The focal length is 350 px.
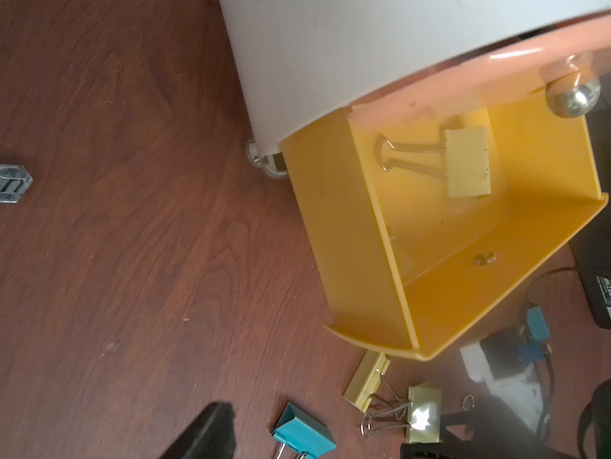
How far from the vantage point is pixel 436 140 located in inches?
9.87

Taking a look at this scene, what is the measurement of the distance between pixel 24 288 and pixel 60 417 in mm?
77

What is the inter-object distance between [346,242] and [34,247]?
19.4 centimetres

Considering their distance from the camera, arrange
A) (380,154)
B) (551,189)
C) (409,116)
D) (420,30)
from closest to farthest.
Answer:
(420,30) → (409,116) → (380,154) → (551,189)

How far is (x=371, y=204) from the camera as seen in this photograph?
0.144 meters

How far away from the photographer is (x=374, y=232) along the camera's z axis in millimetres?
149

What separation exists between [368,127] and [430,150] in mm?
130

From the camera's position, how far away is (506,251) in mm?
220

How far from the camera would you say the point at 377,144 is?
22.8cm

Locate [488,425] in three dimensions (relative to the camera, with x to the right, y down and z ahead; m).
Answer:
(0.047, 0.047, 0.088)

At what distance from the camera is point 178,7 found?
0.278 m

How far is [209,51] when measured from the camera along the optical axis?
0.288 m

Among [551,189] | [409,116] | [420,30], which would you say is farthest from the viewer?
[551,189]

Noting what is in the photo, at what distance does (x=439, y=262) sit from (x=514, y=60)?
16.6 centimetres

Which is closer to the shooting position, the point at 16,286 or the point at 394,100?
the point at 394,100

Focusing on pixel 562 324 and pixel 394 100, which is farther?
pixel 562 324

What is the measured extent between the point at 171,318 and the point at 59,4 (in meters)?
0.207

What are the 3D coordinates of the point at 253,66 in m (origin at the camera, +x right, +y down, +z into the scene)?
(-0.024, -0.074, 0.174)

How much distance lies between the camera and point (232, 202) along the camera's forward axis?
0.966ft

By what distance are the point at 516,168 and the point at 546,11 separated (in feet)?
0.663

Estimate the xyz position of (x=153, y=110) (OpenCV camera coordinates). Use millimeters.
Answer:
(-107, -81, 271)

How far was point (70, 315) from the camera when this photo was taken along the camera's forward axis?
24.9 cm

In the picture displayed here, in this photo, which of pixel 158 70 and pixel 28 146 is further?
pixel 158 70
